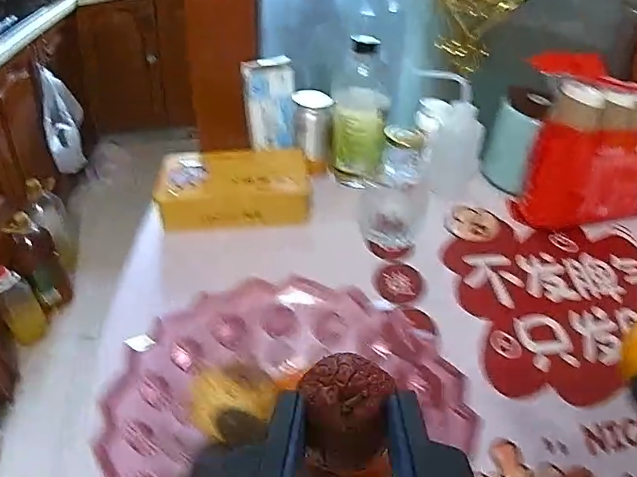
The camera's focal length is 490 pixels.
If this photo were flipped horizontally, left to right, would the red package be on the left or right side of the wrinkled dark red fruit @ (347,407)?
left
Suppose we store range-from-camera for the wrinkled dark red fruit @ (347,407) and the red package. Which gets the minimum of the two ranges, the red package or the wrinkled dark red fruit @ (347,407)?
the wrinkled dark red fruit
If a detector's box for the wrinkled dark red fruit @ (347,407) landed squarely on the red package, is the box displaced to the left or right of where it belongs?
right
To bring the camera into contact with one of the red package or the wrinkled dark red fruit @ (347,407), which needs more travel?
the red package
